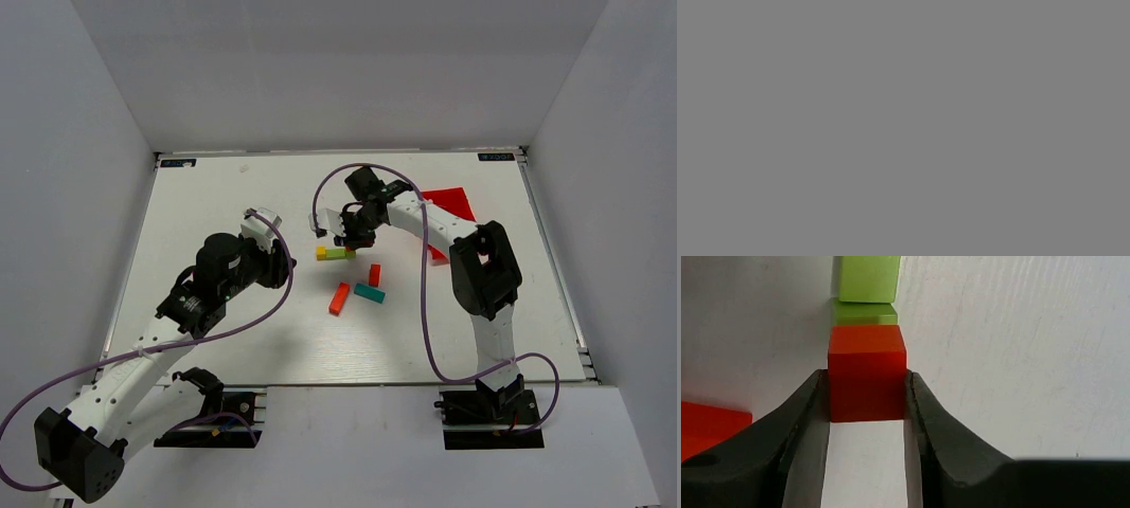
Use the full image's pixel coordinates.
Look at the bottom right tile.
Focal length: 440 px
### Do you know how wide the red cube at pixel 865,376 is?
1.0 inches

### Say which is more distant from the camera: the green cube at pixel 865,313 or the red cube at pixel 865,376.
The green cube

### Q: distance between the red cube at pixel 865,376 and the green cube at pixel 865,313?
1.7 inches

